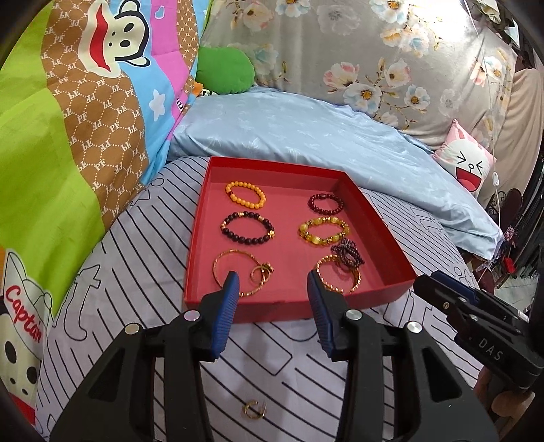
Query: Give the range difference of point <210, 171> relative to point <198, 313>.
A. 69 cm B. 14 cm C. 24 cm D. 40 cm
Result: C
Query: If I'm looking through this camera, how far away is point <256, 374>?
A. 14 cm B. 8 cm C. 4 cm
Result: A
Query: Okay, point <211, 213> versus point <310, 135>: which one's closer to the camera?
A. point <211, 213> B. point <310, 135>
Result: A
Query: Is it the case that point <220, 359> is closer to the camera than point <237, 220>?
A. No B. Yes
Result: B
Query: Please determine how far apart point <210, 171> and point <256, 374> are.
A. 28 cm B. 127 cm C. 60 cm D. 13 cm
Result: A
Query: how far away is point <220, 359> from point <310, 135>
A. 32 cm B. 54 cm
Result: B
